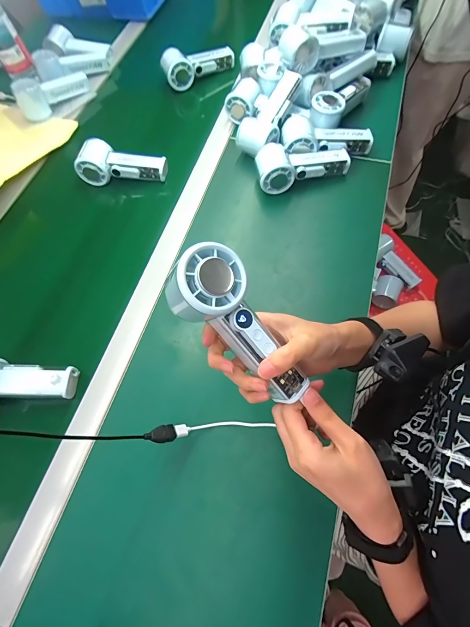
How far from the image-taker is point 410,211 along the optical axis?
4.784 ft

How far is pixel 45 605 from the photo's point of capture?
1.092ft

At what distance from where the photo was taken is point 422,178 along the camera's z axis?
147.0 cm

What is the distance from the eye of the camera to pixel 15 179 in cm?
58.0

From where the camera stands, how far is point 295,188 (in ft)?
1.763

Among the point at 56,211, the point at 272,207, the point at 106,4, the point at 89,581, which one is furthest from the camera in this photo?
the point at 106,4

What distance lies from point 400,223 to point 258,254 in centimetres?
112.2

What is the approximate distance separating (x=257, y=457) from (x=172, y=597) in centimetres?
16.7

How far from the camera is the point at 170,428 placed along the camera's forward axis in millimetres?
364

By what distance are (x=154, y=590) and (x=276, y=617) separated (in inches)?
5.15

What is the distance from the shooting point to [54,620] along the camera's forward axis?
13.02 inches

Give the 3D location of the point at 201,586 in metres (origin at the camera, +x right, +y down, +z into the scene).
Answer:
(-0.036, 0.292, 0.340)

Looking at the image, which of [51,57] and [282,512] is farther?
[51,57]

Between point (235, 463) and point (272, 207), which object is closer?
point (235, 463)

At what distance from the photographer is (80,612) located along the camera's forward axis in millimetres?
333

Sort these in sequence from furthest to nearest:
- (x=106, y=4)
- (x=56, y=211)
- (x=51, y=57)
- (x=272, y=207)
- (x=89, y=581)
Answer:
(x=106, y=4)
(x=51, y=57)
(x=56, y=211)
(x=272, y=207)
(x=89, y=581)

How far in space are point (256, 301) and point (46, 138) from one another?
0.578 m

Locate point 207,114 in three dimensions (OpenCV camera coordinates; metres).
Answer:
(-0.068, -0.486, 0.774)

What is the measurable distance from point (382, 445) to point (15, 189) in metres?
0.713

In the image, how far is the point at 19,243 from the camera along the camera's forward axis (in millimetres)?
591

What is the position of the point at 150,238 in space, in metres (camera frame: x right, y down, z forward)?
(-0.165, -0.145, 0.617)

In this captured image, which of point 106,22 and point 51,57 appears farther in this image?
point 106,22

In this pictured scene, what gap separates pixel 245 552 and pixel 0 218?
2.174 feet
